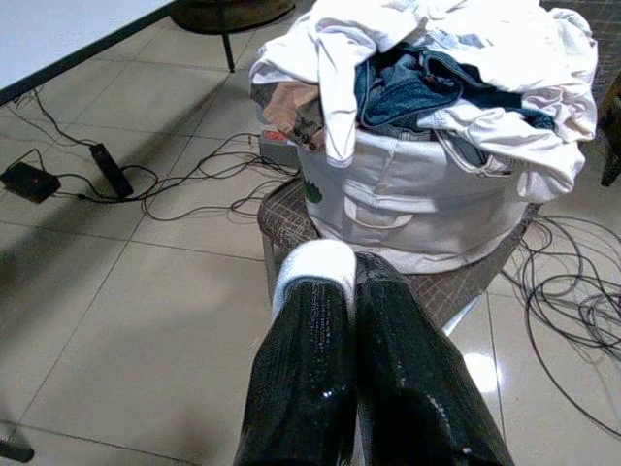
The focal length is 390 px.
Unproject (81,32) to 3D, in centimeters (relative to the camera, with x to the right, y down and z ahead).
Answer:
(-36.5, -31.2, 61.5)

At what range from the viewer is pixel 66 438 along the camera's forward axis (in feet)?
2.858

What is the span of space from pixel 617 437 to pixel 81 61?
49.24 inches

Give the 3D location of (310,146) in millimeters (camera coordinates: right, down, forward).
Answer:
(0, -105, 499)

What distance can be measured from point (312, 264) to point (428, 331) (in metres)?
0.027

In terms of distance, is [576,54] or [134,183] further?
[134,183]

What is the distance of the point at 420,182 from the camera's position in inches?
19.27

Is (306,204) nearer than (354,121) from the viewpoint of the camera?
No

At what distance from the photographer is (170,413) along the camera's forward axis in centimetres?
88.9

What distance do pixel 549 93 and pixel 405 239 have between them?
26.7 cm

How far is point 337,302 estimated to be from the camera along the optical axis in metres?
0.072

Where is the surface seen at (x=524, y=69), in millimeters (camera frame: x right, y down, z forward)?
(229, -170, 413)

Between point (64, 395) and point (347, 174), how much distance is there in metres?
0.886

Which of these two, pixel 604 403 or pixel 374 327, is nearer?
pixel 374 327

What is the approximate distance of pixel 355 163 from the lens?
1.661ft

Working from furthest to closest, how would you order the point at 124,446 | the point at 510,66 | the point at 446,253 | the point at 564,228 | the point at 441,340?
the point at 564,228, the point at 124,446, the point at 446,253, the point at 510,66, the point at 441,340

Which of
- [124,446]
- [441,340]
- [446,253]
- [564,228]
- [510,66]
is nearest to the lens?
[441,340]

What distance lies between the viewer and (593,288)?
102.8cm

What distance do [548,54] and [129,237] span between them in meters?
1.140

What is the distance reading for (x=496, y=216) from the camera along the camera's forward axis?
1.897ft

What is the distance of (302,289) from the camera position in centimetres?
7.6

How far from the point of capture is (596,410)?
0.856 m

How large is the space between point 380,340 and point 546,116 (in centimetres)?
43.0
